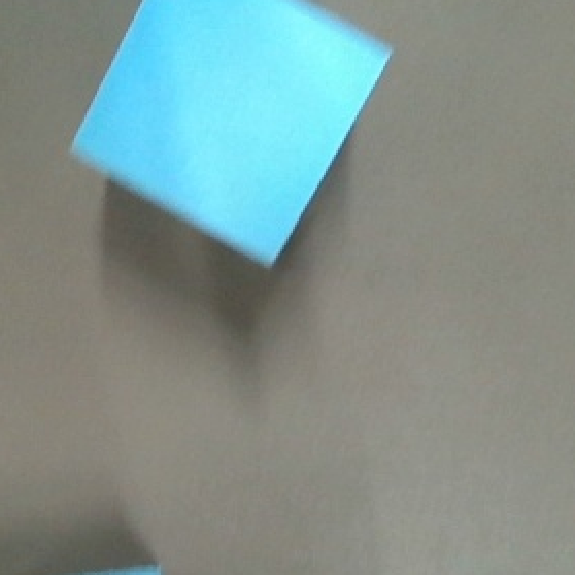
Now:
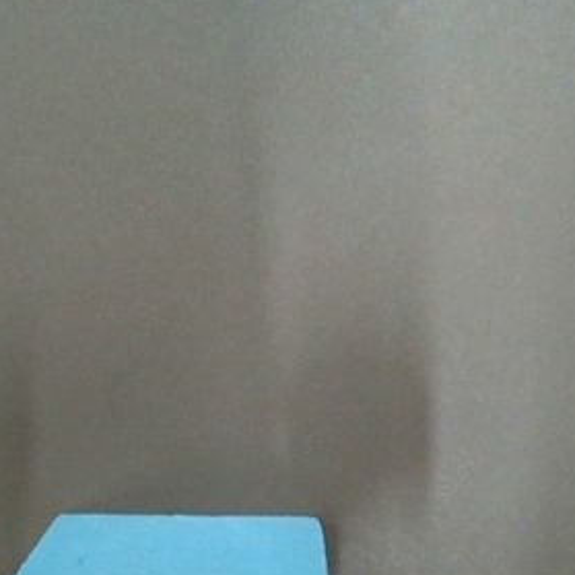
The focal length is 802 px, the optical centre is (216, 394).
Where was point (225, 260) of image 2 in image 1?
[20, 241]
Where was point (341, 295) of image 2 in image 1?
[98, 253]
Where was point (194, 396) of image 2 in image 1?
[16, 334]
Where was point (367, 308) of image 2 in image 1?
[116, 258]
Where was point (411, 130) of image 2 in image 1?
hidden
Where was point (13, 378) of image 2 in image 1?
out of view
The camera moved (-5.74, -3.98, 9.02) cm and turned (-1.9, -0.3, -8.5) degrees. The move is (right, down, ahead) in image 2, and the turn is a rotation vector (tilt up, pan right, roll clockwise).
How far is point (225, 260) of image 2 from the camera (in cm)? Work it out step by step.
Same point in image 1: (20, 241)
Lens distortion: small
Without the rotation = (20, 241) rotated by (1.9, 0.3, 8.5) degrees = (50, 186)
Shift in x = 50 − 225 = -175 px
Pixels from centre = 50 − 216 = -166 px
Depth = (focal length × move right − pixels from centre × move ahead) / shift = (802 × (-5.74) − (-166) × 9.02) / (-175) = (-4603.48 − (-1497.32)) / (-175) = -3106.16 / (-175) = 17.7 cm
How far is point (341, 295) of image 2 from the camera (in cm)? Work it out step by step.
Same point in image 1: (98, 253)
Lens distortion: small
Without the rotation = (98, 253) rotated by (1.9, 0.3, 8.5) degrees = (126, 210)
Shift in x = 126 − 341 = -215 px
Pixels from centre = 126 − 216 = -90 px
Depth = (focal length × move right − pixels from centre × move ahead) / shift = (802 × (-5.74) − (-90) × 9.02) / (-215) = (-4603.48 − (-811.8)) / (-215) = -3791.68 / (-215) = 17.6 cm
